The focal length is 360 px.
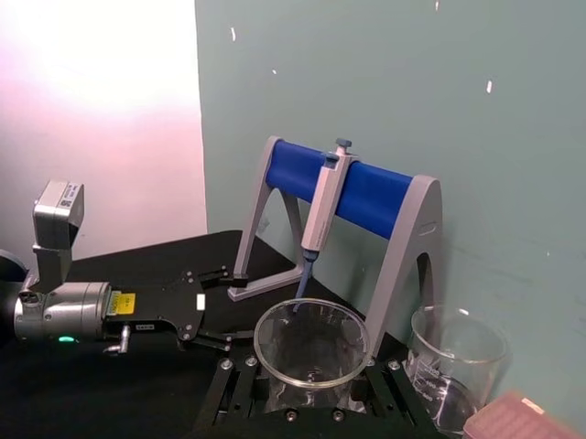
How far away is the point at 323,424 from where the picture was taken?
0.107 metres

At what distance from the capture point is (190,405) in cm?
41.1

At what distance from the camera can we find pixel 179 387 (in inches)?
17.07

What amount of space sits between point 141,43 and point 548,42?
2.918 ft

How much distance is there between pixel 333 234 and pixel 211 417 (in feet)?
1.691

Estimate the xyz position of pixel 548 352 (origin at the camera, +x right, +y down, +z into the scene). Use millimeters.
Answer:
(263, 136, 364)

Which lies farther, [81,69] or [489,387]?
[81,69]

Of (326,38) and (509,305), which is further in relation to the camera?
(326,38)

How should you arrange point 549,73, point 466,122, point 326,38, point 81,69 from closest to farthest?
1. point 549,73
2. point 466,122
3. point 326,38
4. point 81,69

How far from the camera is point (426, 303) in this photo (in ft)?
1.409

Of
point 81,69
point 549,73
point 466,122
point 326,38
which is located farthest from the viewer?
point 81,69

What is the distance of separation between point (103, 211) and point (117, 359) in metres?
0.632

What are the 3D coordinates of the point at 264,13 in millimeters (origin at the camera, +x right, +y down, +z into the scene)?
(-51, -398, 689)

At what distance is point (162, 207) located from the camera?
107.9 centimetres

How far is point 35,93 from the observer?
2.707ft

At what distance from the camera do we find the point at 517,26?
0.337 metres

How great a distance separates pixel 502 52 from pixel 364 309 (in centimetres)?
40.3

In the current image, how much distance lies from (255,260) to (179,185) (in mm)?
460

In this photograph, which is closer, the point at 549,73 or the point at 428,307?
the point at 549,73

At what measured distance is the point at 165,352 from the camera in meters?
0.486

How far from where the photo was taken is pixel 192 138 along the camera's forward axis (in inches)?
41.55

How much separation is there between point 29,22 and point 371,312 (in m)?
0.930

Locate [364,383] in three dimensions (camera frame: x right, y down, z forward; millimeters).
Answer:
(30, 67, 146)
